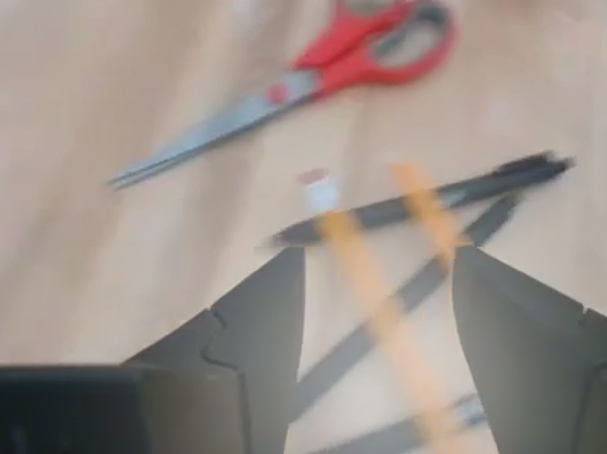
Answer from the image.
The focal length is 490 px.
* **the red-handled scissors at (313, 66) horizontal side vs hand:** Left
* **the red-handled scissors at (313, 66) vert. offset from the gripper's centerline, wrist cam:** Up by 1.0in
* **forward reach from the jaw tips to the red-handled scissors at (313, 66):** 5.6in
